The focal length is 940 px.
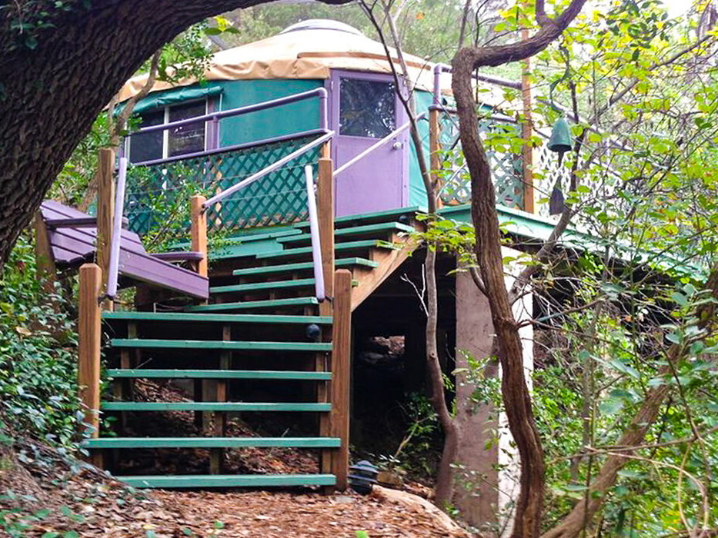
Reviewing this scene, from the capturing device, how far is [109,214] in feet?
18.7

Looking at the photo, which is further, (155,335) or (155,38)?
(155,335)

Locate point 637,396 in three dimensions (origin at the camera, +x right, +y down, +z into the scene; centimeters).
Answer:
(96, 44, 321)

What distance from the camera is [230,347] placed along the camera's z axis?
5.80 m

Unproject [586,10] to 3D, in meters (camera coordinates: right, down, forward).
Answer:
(1.63, -1.86, 6.74)

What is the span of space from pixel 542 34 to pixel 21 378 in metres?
3.15

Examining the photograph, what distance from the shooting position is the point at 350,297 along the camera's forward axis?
18.8 feet

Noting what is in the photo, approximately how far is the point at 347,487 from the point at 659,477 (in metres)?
2.63

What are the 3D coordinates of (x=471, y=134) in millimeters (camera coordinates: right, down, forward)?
(393, -470, 3277)

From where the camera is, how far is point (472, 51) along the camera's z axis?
3.40 meters

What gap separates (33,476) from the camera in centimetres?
414

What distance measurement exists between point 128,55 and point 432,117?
480 centimetres

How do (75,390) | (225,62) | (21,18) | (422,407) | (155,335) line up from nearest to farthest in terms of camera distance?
(21,18)
(75,390)
(155,335)
(422,407)
(225,62)

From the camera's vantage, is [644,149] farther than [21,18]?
Yes

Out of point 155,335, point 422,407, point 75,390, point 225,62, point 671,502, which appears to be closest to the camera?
point 671,502

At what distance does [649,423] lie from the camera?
128 inches

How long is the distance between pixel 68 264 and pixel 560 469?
3.52m

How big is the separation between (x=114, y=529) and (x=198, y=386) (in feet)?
9.05

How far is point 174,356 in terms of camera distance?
6.85 m

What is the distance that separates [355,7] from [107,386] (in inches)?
597

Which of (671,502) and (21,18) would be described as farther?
(671,502)

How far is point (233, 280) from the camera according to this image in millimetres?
8535

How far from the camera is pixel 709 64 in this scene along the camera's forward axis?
6.95m
